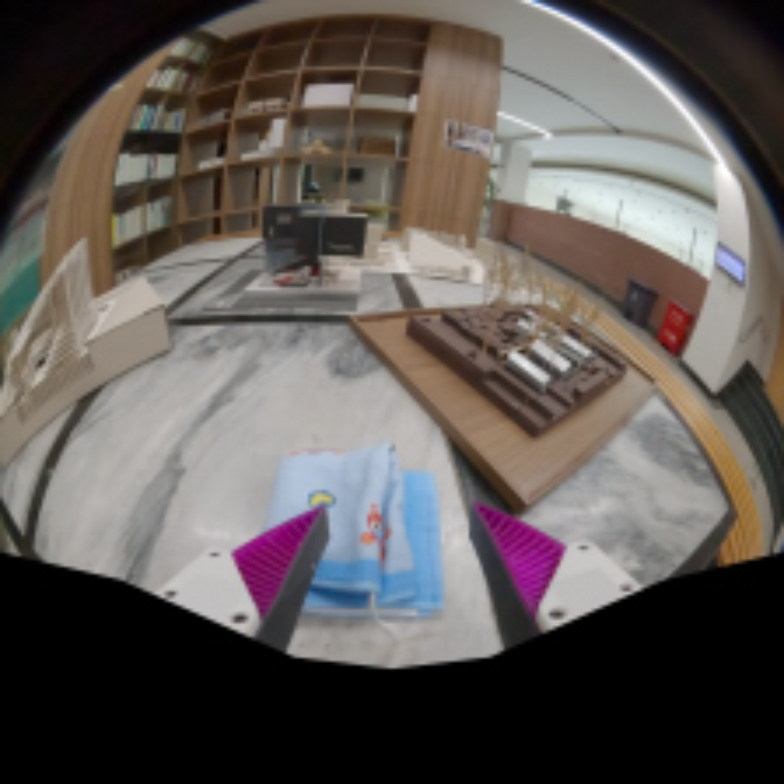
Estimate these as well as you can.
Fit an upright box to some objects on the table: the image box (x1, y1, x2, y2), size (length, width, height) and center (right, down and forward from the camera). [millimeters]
blue folded towel: [266, 444, 416, 606], [124, 107, 61], [-42, 102, 216] mm

